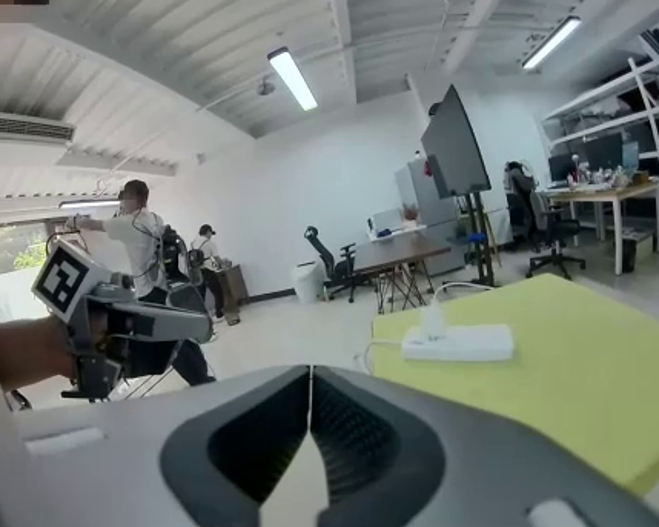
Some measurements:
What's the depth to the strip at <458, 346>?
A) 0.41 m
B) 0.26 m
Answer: A
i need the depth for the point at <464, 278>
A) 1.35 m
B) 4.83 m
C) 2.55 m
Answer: C
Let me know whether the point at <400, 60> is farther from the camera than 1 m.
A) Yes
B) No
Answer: A
